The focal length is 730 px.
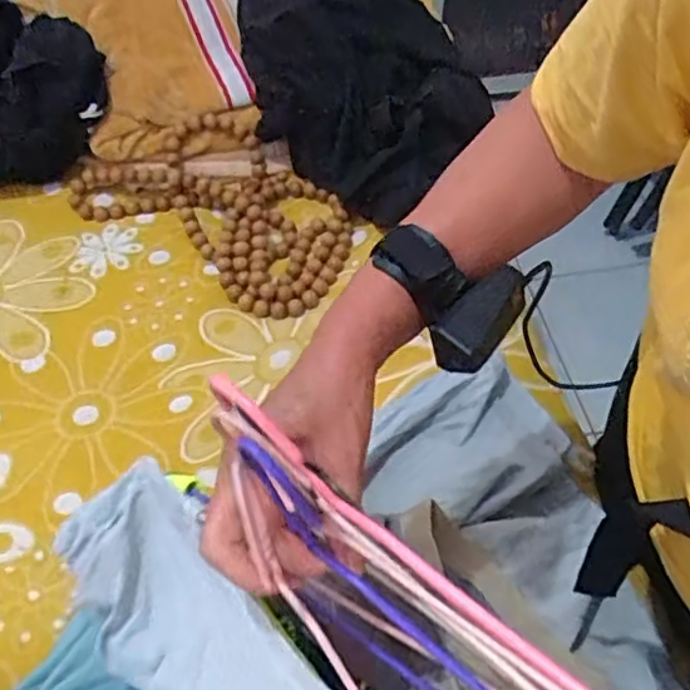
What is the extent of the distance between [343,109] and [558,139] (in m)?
0.562

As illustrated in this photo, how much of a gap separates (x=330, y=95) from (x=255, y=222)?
200 mm

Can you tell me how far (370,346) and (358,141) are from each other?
0.566 meters

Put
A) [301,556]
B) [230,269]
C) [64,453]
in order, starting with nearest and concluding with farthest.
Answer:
1. [301,556]
2. [64,453]
3. [230,269]

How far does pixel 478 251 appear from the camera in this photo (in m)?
0.444

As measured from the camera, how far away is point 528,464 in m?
0.725

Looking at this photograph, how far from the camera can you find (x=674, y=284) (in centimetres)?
33.1

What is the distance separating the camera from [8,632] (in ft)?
2.202

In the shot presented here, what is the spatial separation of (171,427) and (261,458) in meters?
0.482

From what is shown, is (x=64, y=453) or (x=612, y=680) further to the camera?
(x=64, y=453)

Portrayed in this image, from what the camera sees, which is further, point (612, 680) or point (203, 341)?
point (203, 341)

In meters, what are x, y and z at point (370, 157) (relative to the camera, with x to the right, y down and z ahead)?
(0.033, -0.239, 0.914)

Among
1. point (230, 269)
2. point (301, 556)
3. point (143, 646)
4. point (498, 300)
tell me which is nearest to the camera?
point (301, 556)

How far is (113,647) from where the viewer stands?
0.559 metres

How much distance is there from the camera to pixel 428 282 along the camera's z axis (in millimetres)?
428

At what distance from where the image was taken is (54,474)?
755 millimetres

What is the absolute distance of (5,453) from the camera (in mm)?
767

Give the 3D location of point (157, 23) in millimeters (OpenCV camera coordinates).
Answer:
(-245, -420, 936)

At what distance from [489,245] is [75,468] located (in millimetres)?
509

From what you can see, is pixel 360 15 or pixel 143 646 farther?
pixel 360 15

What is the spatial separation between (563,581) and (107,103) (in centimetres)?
74.3

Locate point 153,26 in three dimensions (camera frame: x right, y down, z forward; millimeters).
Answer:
(-249, -413, 932)

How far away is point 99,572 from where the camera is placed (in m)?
0.554
